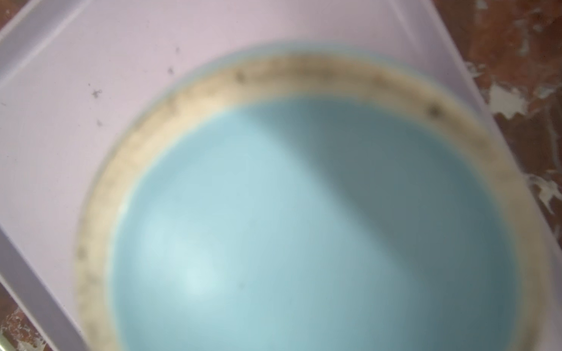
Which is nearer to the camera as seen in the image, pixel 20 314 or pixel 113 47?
pixel 113 47

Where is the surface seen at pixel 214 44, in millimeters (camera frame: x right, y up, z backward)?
(-35, 64, -136)

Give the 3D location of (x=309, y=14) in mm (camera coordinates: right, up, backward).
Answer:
(14, 76, -131)

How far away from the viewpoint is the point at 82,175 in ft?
0.489

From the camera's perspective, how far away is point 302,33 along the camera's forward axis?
0.435 ft

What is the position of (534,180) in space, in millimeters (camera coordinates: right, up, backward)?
(135, -3, -139)

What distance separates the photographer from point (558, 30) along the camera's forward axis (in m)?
0.130

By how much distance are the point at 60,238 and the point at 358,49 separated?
203 millimetres

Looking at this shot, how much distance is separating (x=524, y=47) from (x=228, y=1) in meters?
0.149

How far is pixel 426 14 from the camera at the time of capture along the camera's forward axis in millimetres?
122

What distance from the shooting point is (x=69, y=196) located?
151mm

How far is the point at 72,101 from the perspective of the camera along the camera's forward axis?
0.143 meters

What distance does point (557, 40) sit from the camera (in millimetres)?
130

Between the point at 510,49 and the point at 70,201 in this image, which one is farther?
the point at 70,201

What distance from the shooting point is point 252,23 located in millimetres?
133

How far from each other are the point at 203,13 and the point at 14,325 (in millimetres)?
230

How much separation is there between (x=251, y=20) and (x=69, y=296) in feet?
0.636

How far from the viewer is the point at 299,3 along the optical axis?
0.429ft

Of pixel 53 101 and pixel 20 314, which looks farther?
pixel 20 314

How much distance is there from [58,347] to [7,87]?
0.489 ft

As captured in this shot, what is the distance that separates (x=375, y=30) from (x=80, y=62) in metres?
0.158
